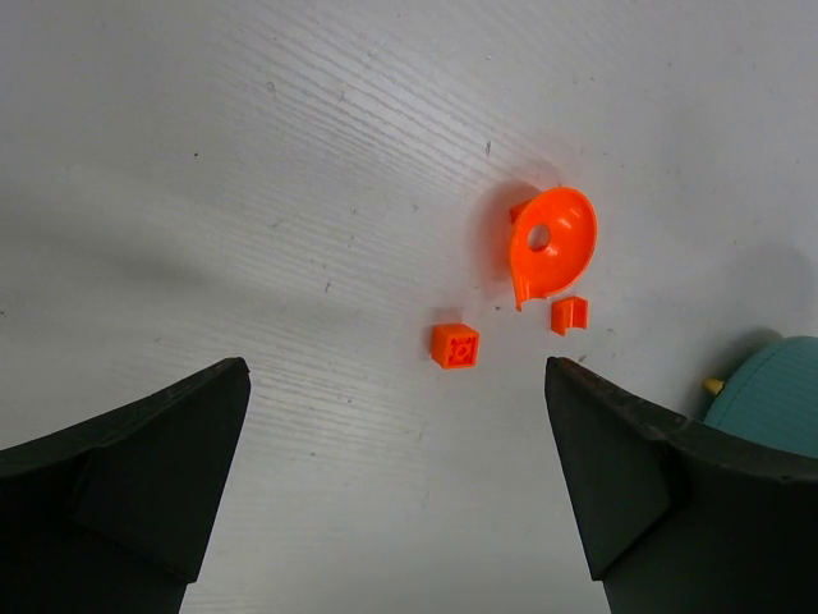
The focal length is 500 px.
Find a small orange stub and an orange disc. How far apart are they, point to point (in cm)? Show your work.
Small orange stub: at (455, 342), depth ≈ 21.8 cm
Orange disc: at (552, 243), depth ≈ 22.3 cm
Difference across the image ≈ 6.2 cm
Depth difference = 22.3 - 21.8 = 0.5 cm
Total distance = √(difference across the image² + depth difference²) = √(6.2² + 0.5²) = 6.2 cm
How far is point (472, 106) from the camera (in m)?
0.20
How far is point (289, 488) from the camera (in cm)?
21.9
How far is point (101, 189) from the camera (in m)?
0.15
